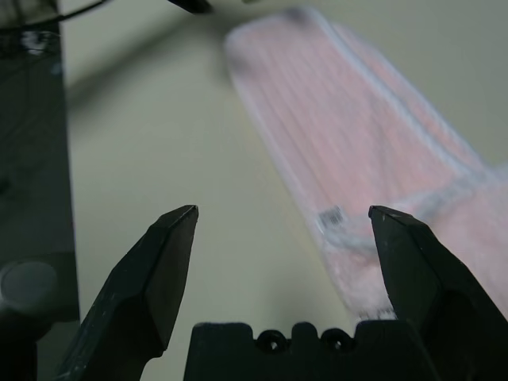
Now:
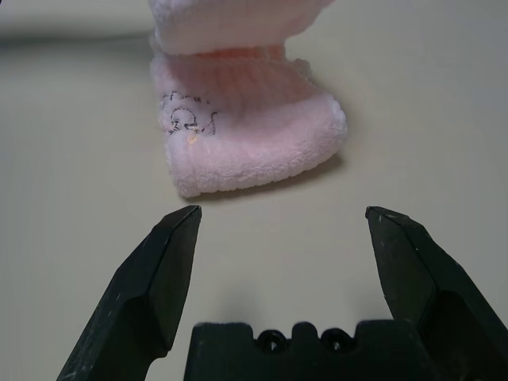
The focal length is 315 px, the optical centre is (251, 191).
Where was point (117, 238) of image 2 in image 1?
hidden
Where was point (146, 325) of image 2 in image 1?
on the gripper
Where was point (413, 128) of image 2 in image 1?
out of view
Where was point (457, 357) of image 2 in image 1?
on the gripper
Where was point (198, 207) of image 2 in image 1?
on the gripper
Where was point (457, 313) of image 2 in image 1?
on the gripper
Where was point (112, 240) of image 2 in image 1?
hidden
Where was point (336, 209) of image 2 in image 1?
[476, 267]
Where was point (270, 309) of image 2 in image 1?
out of view
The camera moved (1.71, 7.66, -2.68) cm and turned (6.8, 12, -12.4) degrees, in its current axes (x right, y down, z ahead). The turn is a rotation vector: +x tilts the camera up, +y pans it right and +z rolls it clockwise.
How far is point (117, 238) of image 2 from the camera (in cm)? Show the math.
Match in image 1: hidden, so can't triangulate
Depth: about 19.2 cm
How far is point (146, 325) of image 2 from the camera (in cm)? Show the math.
Match in image 1: it moves with the camera, so can't triangulate
Depth: about 8.1 cm
